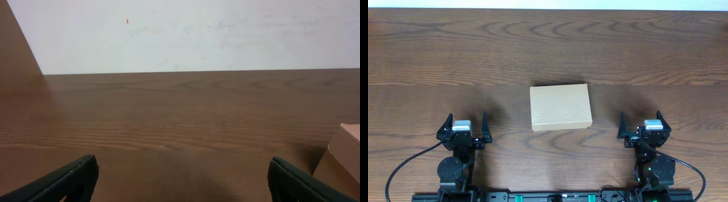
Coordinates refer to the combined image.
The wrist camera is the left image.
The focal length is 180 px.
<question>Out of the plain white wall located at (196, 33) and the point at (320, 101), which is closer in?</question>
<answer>The point at (320, 101)</answer>
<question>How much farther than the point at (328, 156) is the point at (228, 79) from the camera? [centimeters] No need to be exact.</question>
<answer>Approx. 31 centimeters</answer>
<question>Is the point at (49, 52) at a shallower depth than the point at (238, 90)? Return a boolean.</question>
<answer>False</answer>
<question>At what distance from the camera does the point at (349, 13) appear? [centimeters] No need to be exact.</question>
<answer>Approx. 49 centimeters</answer>
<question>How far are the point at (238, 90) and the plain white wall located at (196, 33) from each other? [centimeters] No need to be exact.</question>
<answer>Approx. 21 centimeters</answer>
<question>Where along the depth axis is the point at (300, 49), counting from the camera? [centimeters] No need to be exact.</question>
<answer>Approx. 54 centimeters</answer>
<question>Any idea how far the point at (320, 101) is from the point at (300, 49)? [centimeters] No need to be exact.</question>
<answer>Approx. 19 centimeters</answer>
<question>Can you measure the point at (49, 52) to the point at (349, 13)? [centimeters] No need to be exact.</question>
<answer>Approx. 92 centimeters</answer>
